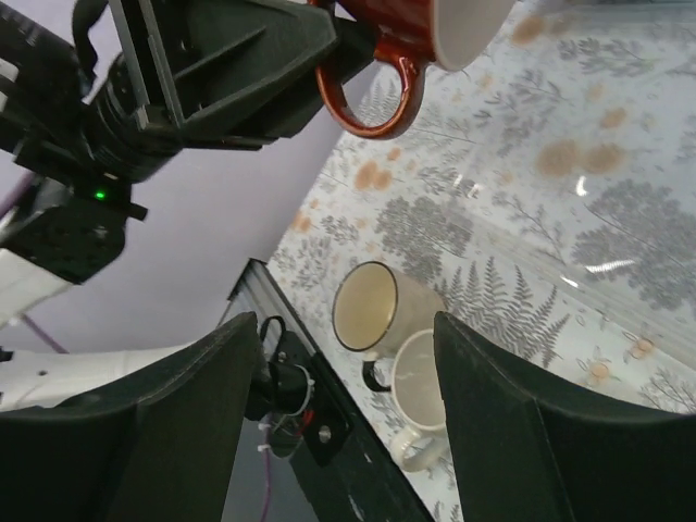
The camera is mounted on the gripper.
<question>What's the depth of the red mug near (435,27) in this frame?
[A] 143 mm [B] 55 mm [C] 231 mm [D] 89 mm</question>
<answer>A</answer>
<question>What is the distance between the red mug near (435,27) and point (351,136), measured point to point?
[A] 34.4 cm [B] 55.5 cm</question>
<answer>B</answer>
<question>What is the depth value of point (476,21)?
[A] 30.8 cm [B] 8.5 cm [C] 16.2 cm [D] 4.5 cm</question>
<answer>C</answer>
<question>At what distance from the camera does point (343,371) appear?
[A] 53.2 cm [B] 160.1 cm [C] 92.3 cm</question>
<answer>A</answer>
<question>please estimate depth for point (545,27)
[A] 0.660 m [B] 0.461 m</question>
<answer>B</answer>
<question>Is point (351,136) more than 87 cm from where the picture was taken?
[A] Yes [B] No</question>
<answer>B</answer>
